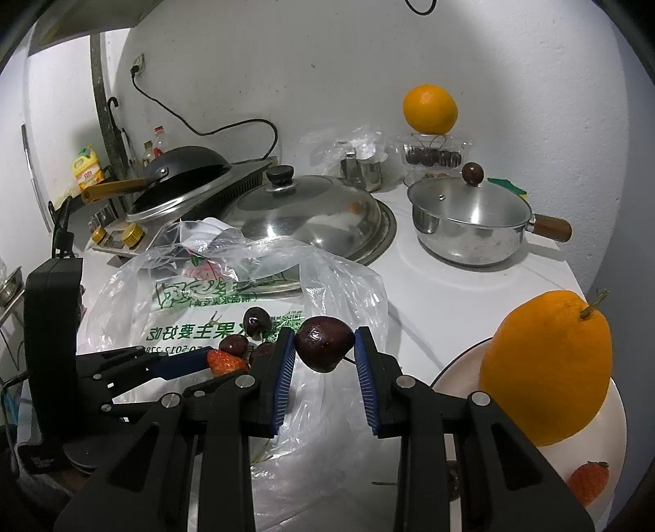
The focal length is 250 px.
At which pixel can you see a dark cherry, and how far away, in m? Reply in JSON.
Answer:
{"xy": [323, 343], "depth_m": 0.112}

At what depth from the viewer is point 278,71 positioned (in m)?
0.48

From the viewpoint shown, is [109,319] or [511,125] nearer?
[109,319]

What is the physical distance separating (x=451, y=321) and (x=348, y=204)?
20.3cm

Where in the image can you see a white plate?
[613,417]

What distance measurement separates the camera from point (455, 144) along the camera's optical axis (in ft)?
1.12

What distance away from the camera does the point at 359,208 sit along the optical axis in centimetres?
33.7

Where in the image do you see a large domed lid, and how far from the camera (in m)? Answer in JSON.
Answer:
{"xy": [303, 208], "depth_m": 0.324}

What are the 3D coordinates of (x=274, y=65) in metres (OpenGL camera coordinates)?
(-0.124, 0.508, -0.471)

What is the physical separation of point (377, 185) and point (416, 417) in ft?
1.62

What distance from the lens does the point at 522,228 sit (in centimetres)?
21.3

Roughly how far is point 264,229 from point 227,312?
115 millimetres

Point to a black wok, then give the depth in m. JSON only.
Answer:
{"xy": [180, 172], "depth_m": 0.478}

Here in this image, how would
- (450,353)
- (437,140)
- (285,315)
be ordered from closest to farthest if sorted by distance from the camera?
(450,353) → (285,315) → (437,140)

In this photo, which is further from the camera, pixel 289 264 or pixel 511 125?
pixel 511 125

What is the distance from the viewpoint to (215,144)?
0.67 m

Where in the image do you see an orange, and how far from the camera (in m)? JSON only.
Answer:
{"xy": [429, 108], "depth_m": 0.308}

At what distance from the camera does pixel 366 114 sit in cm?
48.6

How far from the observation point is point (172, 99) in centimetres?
61.1

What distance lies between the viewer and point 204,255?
0.26 m

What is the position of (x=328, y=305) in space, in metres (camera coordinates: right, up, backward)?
(0.004, -0.027, -0.179)

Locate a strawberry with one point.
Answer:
(588, 482)

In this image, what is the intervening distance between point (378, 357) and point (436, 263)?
225mm
